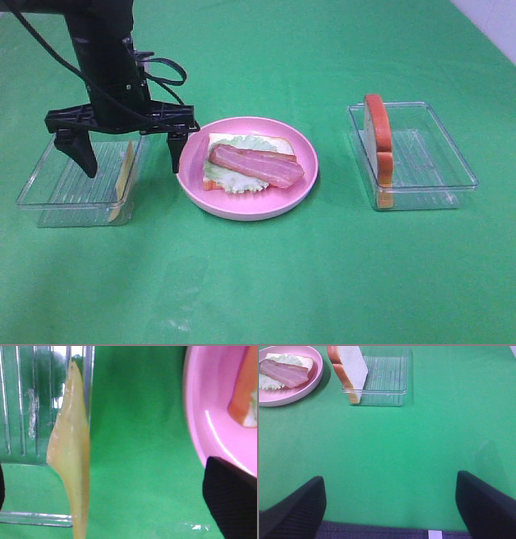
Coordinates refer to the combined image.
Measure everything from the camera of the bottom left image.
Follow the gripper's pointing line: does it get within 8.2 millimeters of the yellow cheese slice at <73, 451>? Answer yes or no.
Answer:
No.
